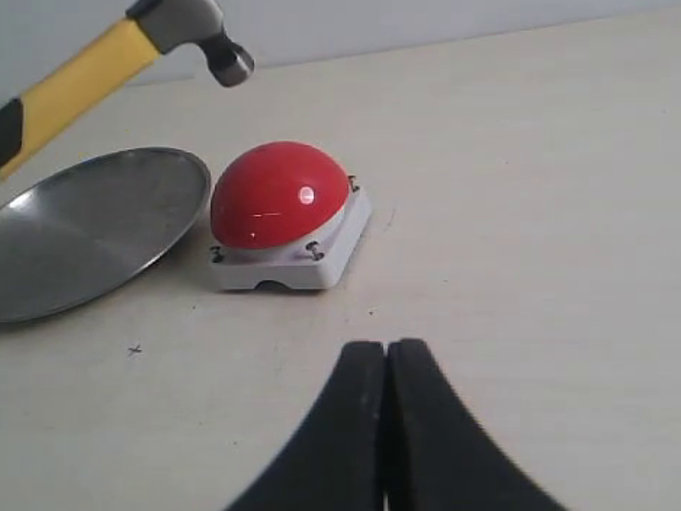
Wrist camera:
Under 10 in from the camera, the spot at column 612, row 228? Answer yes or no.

No.

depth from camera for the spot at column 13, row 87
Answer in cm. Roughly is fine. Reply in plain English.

The camera sees the spot at column 13, row 87 at a depth of 88 cm.

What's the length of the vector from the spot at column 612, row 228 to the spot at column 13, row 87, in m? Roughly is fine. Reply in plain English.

Between the spot at column 612, row 228 and the spot at column 13, row 87, the distance is 0.74 m.

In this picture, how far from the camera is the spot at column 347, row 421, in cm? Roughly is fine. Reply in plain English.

The spot at column 347, row 421 is at a depth of 9 cm.

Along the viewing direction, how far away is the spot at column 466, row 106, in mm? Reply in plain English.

Along the camera's viewing axis, the spot at column 466, row 106 is 583 mm out.

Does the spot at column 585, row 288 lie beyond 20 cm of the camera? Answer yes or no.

Yes.

